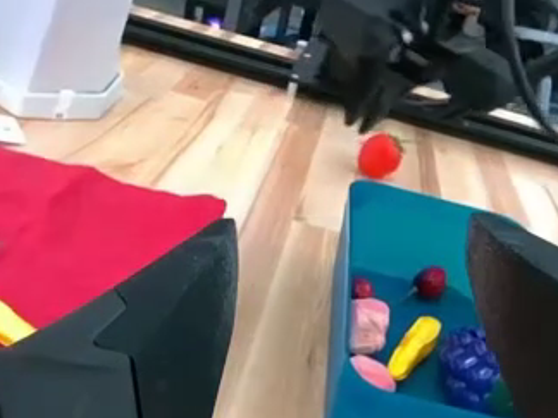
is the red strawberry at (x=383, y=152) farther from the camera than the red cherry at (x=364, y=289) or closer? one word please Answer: Farther.
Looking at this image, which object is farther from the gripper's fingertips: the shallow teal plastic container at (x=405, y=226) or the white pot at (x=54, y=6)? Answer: The white pot.
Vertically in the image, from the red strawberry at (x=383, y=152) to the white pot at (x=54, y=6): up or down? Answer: Up.
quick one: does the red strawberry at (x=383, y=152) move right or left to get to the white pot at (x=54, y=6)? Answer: Left.
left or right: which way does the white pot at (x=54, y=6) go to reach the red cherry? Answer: Right.
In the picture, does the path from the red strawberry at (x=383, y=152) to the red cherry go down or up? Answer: Down.
